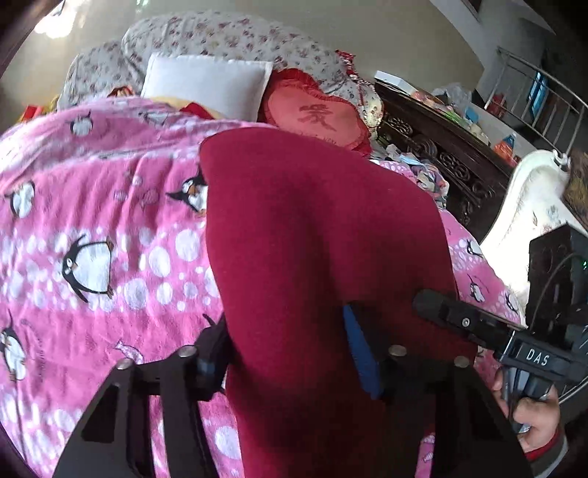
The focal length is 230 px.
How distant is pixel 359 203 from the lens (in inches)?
5.59

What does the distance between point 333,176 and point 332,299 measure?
0.085 metres

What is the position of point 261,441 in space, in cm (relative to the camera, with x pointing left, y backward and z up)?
(1.5, -7.8, -9.3)

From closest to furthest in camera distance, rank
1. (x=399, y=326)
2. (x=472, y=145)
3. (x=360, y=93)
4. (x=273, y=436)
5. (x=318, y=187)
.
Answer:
(x=273, y=436)
(x=399, y=326)
(x=318, y=187)
(x=472, y=145)
(x=360, y=93)

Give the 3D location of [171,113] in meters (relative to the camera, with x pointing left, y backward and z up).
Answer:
(0.196, -0.281, 0.216)

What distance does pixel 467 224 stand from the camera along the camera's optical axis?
70.1 centimetres

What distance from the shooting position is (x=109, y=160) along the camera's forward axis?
0.479ft

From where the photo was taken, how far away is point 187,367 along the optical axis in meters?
0.068

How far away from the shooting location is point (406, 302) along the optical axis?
12.6cm

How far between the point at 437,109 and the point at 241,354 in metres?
1.172

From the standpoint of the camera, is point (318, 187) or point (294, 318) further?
point (318, 187)

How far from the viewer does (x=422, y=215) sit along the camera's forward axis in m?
0.153

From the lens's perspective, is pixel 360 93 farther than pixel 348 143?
Yes

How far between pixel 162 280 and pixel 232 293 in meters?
0.069

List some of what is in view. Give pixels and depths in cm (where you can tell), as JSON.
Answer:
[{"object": "dark red garment", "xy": [316, 257], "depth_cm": 11.9}, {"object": "floral quilt roll", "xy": [228, 40]}]

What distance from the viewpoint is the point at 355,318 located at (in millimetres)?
96

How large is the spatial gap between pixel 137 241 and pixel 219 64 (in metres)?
0.654

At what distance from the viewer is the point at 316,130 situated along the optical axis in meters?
0.634
